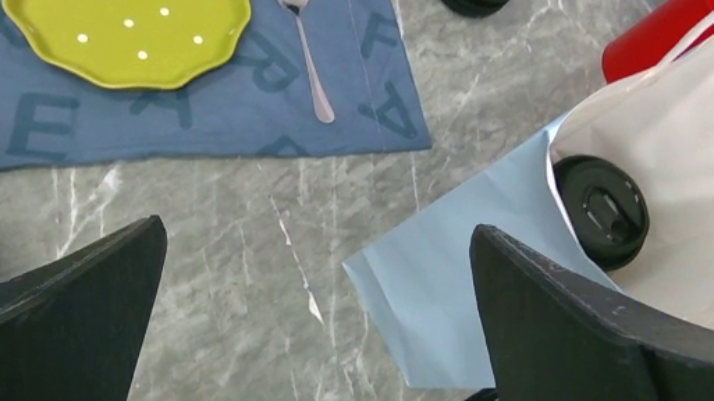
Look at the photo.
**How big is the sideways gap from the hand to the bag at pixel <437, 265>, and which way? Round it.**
The lateral shift required before the jaws line up with the bag at pixel <437, 265> is 6 cm right.

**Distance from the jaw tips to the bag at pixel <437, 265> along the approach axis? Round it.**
Only counting the approach direction, the bag at pixel <437, 265> is forward of the fingertip plane by 8 cm.

